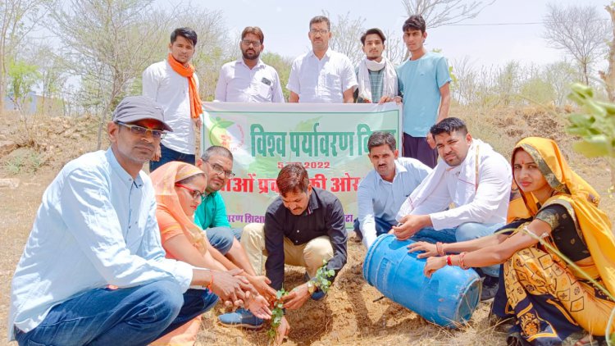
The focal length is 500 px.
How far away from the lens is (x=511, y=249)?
2.64 metres

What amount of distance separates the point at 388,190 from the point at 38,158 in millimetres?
7765

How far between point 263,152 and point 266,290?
223cm

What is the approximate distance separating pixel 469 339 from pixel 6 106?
14.1 meters

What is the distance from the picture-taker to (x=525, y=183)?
268 cm

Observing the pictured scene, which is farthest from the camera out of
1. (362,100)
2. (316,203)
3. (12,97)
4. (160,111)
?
(12,97)

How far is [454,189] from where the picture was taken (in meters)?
3.70

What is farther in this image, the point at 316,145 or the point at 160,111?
the point at 316,145

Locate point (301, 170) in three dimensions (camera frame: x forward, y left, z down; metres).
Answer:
(3.47, 0.04, -0.01)

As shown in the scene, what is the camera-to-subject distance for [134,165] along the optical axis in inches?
92.4

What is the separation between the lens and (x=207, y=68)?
13.5m

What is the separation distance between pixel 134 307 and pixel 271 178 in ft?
10.2

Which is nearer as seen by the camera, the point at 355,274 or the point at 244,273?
the point at 244,273

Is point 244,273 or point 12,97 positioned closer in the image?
point 244,273

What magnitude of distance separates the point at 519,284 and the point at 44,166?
29.5 feet

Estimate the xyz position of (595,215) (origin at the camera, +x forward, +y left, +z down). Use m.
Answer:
(2.52, -1.45, 0.21)

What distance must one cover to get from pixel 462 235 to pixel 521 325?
85cm

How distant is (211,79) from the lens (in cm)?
1291

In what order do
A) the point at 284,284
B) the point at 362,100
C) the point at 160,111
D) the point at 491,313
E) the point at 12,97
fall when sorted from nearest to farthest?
the point at 160,111 → the point at 491,313 → the point at 284,284 → the point at 362,100 → the point at 12,97

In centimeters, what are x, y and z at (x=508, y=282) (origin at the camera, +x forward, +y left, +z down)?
(273, -110, 60)

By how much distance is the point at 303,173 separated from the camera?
347cm

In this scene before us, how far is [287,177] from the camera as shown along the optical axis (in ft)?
11.2

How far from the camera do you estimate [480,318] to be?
3.20 m
